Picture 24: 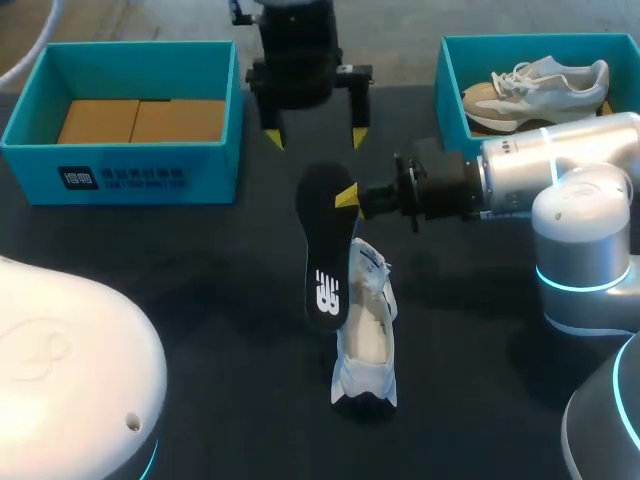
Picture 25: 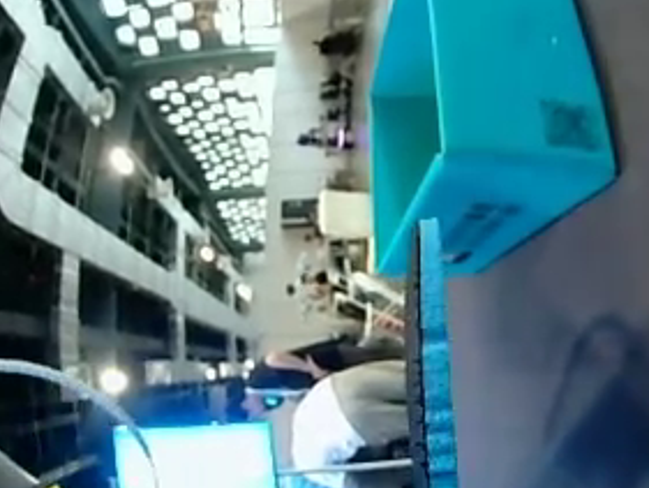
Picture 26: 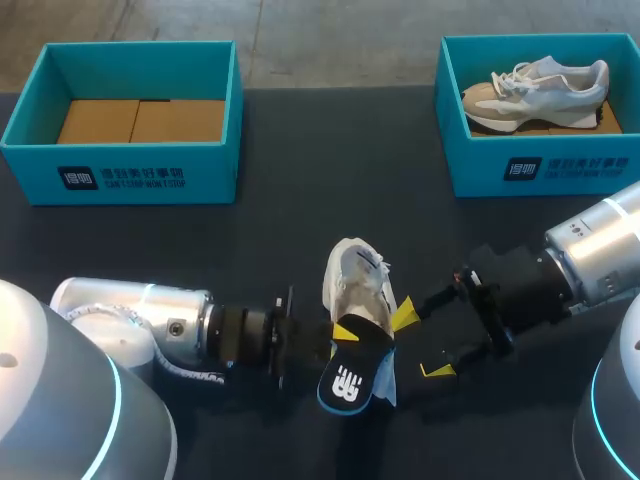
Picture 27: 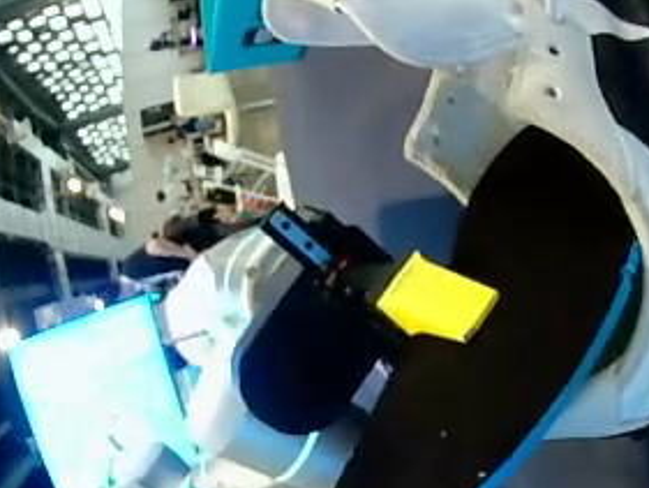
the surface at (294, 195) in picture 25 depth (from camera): 7.6 metres
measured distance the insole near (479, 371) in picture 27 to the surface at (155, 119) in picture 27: 7.4 metres
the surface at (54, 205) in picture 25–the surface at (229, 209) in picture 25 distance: 3.2 metres
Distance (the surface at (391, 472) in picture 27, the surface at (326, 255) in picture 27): 0.1 metres
